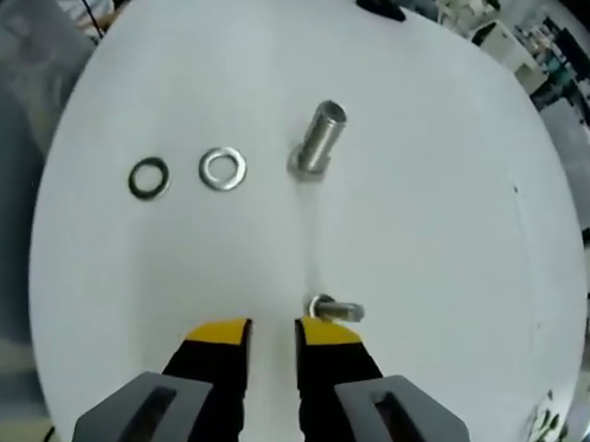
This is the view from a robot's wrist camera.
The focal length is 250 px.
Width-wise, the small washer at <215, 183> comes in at 3.5 centimetres.
